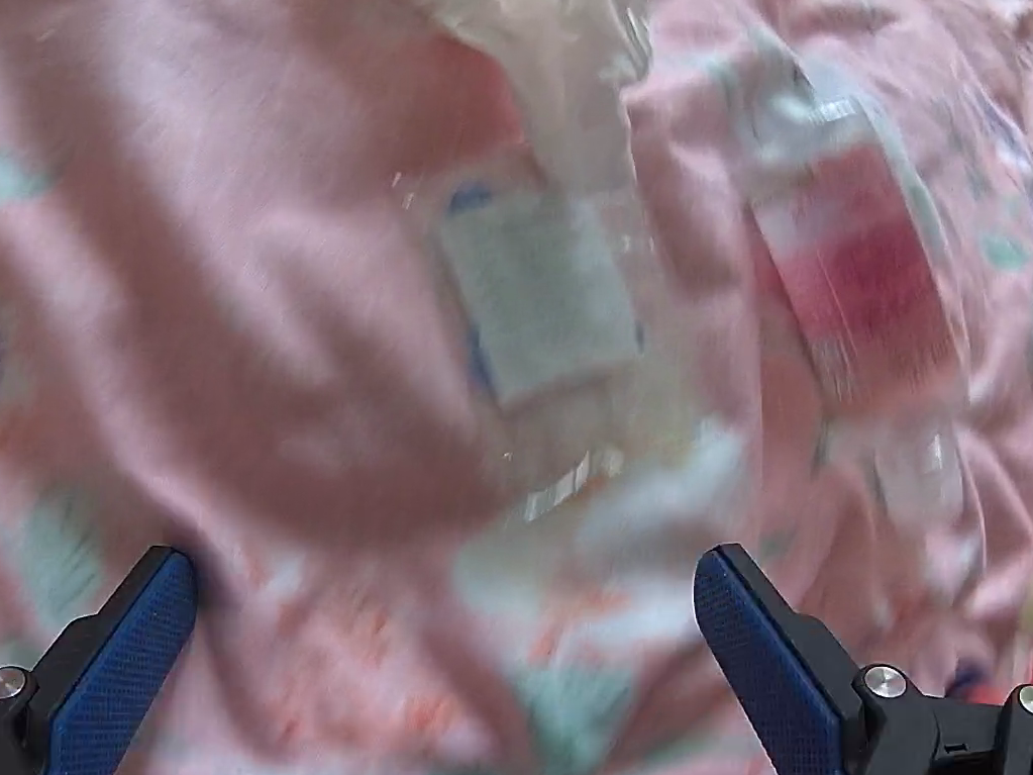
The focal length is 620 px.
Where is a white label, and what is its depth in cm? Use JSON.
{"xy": [546, 300], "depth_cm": 12.5}
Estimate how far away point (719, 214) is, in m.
0.140
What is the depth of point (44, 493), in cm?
9.7
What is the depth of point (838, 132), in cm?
13.7
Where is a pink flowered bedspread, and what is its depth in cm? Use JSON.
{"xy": [30, 99], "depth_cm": 10.2}
